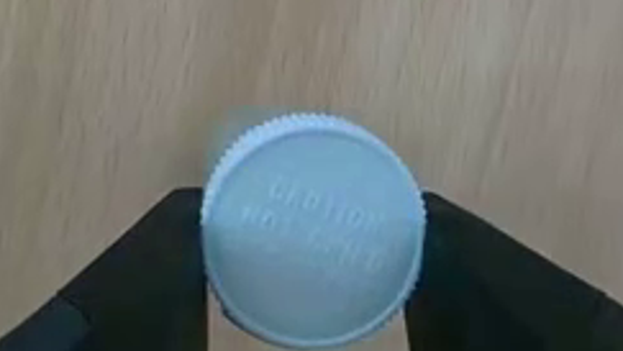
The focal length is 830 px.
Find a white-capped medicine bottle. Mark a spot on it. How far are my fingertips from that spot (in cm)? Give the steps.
Where the fingertips would meet: pixel (307, 227), depth ≈ 11.0 cm
White-capped medicine bottle: pixel (311, 231), depth ≈ 9.5 cm
Forward = object depth − fingertip depth = 9.5 − 11.0 = -1.5 cm
Right of the fingertips ≈ -0.1 cm
Down from the fingertips ≈ -0.2 cm
Total distance = √(forward² + right² + down²) = √((-1.5)² + (-0.1)² + (-0.2)²) = 1.5 cm
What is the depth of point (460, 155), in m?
0.158
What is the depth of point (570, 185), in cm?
15.8
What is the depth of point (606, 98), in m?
0.159
